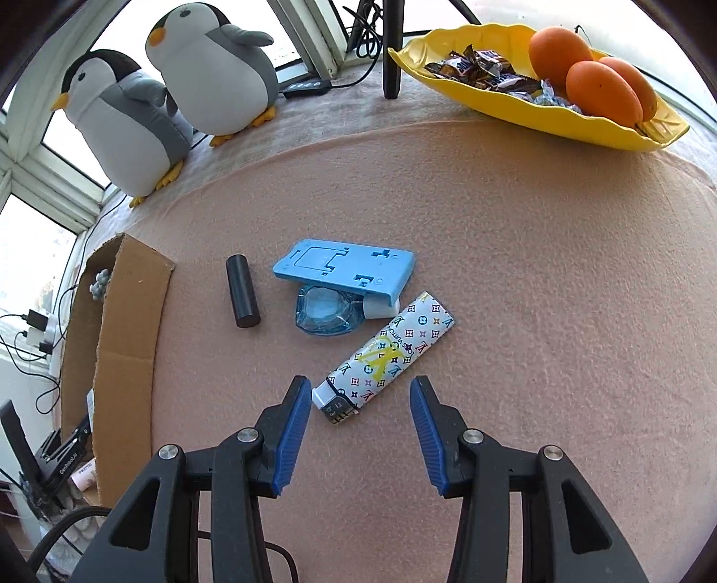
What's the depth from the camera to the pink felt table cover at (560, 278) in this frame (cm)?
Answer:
approx. 12.4 centimeters
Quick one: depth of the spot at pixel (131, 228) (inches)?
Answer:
approx. 12.3 inches
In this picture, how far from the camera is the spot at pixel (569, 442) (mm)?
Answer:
approx. 100 millimeters
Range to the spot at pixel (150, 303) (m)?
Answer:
approx. 0.197 meters
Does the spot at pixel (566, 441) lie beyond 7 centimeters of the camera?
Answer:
yes
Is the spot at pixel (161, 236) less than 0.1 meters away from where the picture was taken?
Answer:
no
